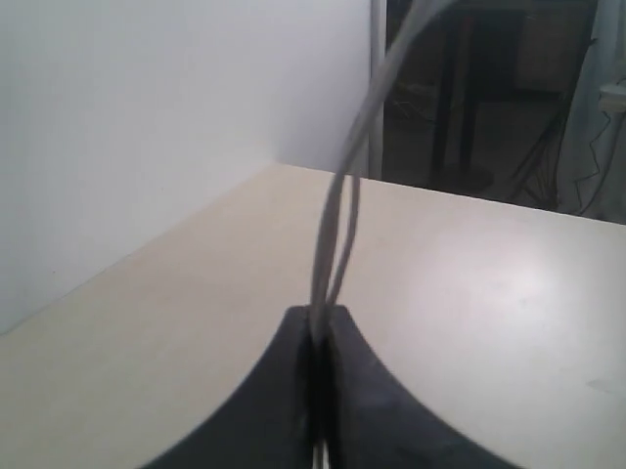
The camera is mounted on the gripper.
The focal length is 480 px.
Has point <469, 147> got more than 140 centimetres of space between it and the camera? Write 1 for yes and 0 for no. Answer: 1
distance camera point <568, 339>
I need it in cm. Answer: approx. 57 centimetres
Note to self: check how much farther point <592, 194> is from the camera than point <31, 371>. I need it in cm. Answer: approx. 111 centimetres
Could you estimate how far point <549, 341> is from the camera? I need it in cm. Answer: approx. 57 centimetres
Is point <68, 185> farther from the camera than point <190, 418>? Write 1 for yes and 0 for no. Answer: 1
